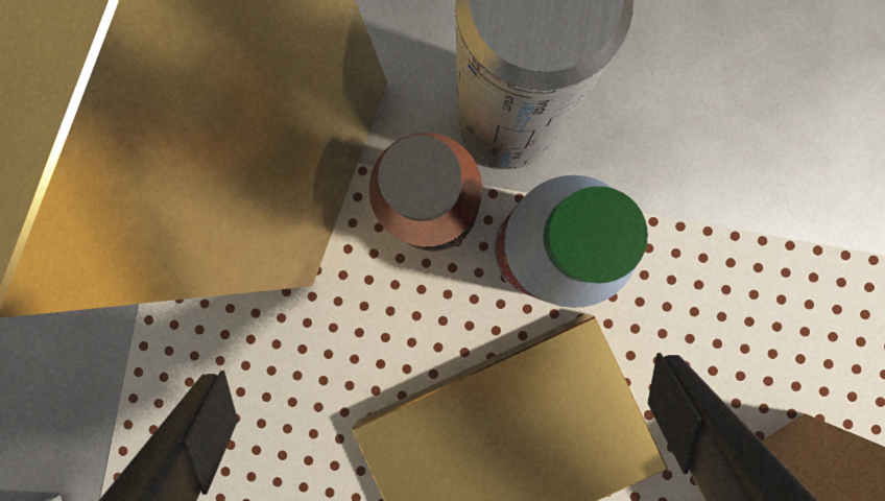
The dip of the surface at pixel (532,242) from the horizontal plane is 63°.
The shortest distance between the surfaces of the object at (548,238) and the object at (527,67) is 2.0 centimetres.
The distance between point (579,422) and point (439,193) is 14.3 centimetres.
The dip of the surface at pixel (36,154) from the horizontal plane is 0°.
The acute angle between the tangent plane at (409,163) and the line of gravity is 90°.
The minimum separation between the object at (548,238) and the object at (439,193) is 1.3 centimetres.
